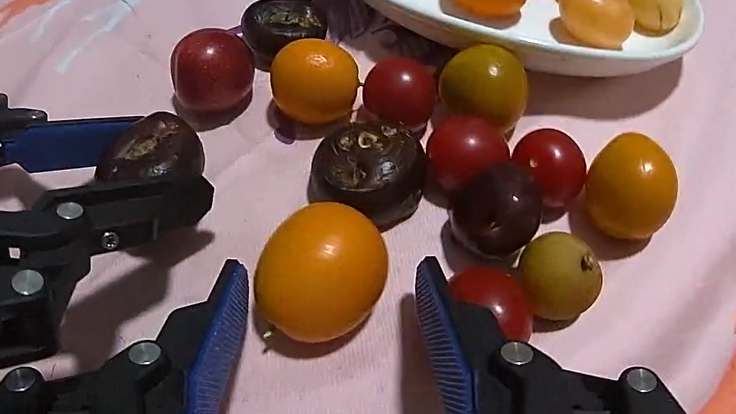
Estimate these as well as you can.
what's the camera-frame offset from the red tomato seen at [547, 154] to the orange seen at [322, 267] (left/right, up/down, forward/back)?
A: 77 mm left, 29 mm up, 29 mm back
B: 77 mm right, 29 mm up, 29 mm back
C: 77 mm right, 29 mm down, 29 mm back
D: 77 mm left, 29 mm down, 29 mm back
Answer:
D
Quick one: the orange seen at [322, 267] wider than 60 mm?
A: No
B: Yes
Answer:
A
